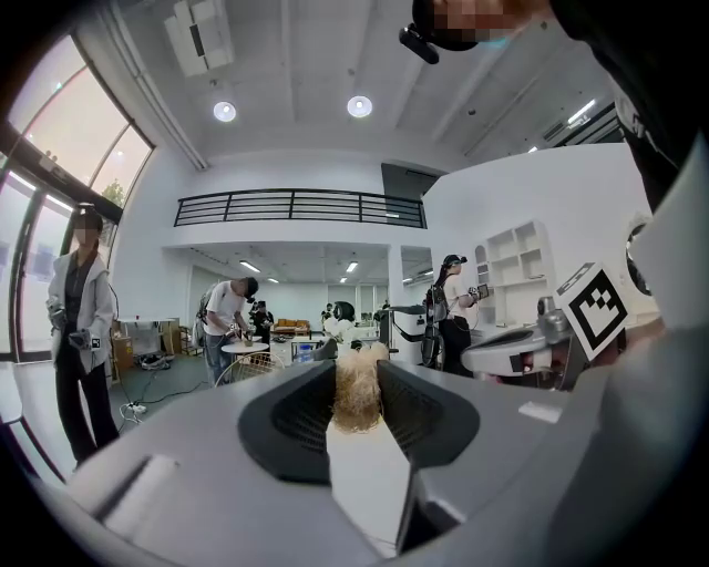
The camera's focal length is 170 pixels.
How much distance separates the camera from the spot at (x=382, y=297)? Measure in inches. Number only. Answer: 263.3
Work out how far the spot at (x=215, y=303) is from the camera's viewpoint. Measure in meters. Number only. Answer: 1.429
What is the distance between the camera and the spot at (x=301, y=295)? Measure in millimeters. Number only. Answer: 6526
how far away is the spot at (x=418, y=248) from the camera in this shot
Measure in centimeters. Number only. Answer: 362.1
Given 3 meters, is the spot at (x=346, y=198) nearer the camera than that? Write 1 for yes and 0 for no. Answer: 0
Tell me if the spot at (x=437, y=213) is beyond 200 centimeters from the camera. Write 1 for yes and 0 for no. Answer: 1
